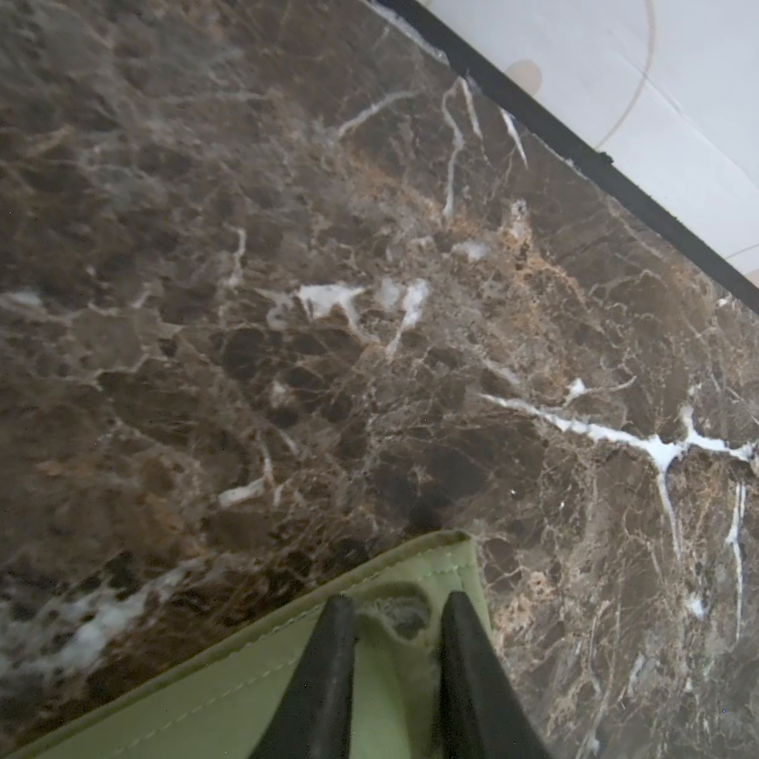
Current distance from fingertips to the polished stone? That's about 3.2 inches.
